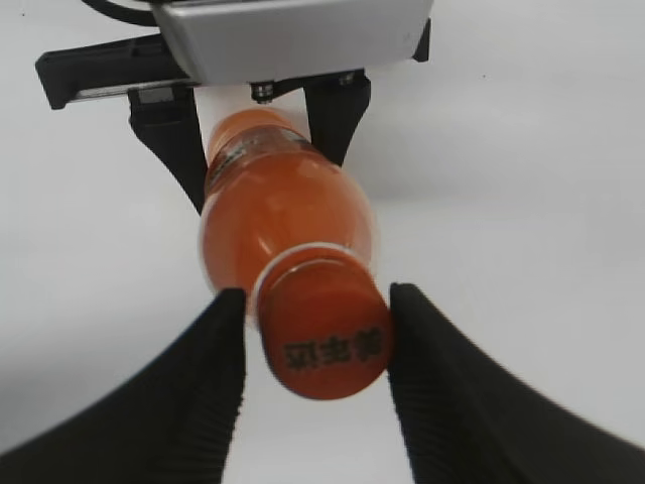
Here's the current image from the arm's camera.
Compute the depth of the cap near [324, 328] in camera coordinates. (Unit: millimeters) 98mm
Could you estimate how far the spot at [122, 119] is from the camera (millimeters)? 312mm
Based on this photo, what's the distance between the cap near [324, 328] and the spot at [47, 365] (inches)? 12.5in
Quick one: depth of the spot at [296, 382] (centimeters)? 10.0cm
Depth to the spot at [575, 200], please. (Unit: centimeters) 39.7cm
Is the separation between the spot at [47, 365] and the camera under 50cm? Yes
